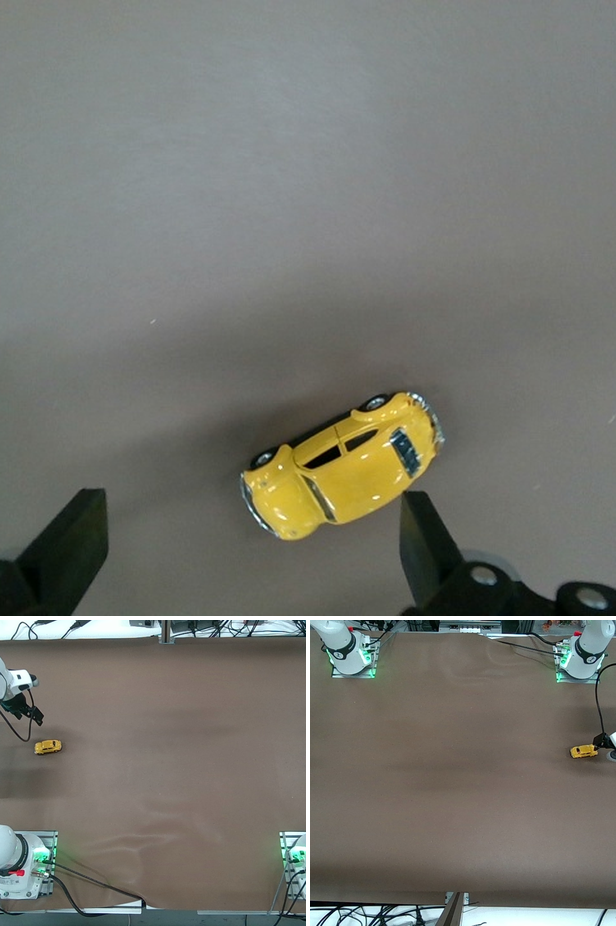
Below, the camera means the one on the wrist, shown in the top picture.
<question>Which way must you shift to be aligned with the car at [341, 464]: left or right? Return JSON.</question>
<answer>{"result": "right"}</answer>
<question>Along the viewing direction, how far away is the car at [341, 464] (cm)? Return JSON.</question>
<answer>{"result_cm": 24.7}</answer>
